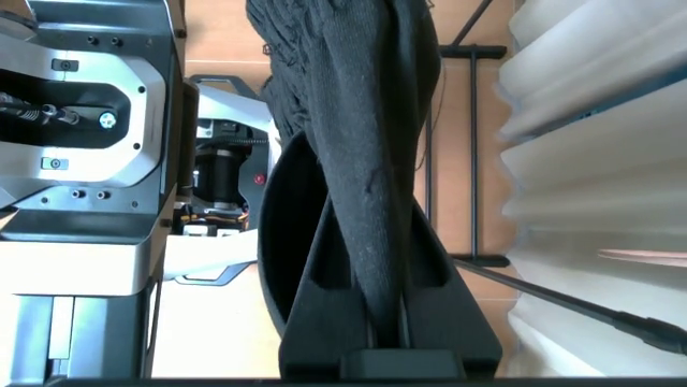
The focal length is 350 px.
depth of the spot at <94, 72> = 14.1 inches
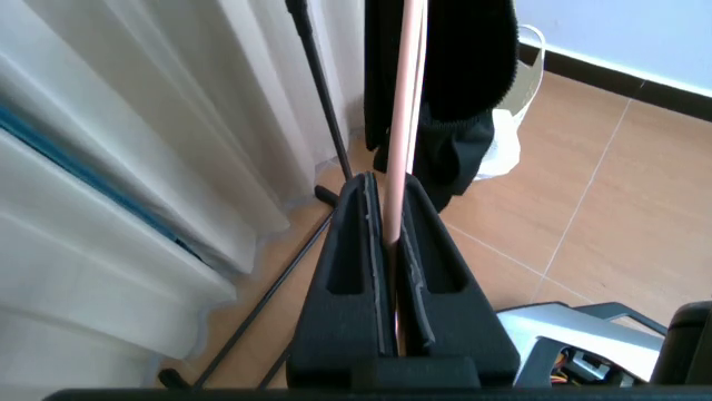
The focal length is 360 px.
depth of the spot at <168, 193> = 30.8 inches
